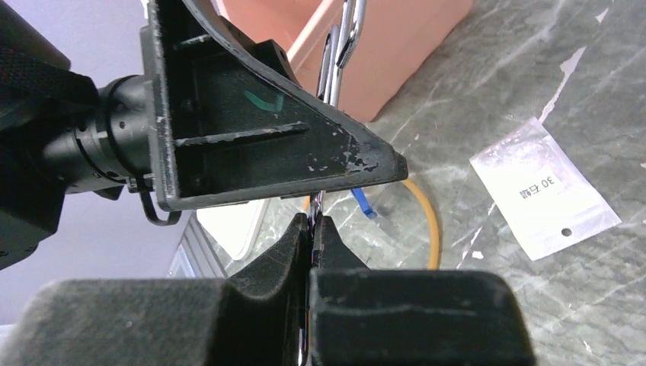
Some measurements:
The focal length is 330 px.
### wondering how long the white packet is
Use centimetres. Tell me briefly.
It comes to about 9.5 cm.

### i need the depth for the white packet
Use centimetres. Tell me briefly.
It's 23.9 cm away.

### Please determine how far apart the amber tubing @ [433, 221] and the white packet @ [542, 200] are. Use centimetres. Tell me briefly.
roughly 8.7 cm

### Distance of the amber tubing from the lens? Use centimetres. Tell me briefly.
Somewhere near 29.5 cm.

